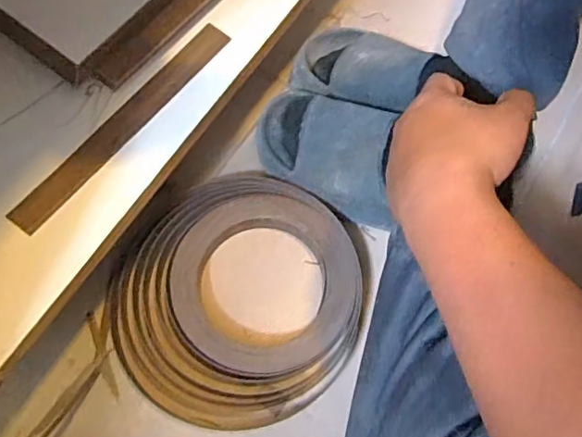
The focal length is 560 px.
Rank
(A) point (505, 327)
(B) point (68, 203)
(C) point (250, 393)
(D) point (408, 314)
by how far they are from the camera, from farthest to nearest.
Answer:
(C) point (250, 393) > (B) point (68, 203) > (D) point (408, 314) > (A) point (505, 327)

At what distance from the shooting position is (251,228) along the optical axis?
2.007ft

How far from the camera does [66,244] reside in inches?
17.95

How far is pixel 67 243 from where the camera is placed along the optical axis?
45.6 cm

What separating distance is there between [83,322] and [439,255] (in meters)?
0.406

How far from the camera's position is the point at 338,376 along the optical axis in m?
0.540

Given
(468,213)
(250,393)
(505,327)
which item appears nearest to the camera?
(505,327)

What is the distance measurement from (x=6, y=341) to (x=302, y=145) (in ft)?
1.046

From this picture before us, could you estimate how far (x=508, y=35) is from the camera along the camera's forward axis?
526 millimetres

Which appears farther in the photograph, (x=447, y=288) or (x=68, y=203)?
(x=68, y=203)

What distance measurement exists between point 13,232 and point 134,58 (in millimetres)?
181

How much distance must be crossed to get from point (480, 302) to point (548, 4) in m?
0.369

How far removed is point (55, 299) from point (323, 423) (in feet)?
0.878

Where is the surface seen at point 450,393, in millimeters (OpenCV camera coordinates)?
(95, 105, 335)

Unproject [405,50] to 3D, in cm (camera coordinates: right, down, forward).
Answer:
(12.5, -18.2, 61.0)

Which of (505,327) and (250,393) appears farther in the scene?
(250,393)

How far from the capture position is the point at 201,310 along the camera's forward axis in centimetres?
56.1

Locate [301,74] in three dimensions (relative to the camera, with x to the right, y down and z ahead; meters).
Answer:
(0.012, -0.162, 0.635)

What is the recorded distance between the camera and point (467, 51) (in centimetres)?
56.2

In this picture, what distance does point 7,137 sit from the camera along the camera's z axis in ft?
1.619

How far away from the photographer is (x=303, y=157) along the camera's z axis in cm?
57.7

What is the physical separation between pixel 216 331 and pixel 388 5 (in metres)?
0.474

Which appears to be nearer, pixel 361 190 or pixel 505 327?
pixel 505 327
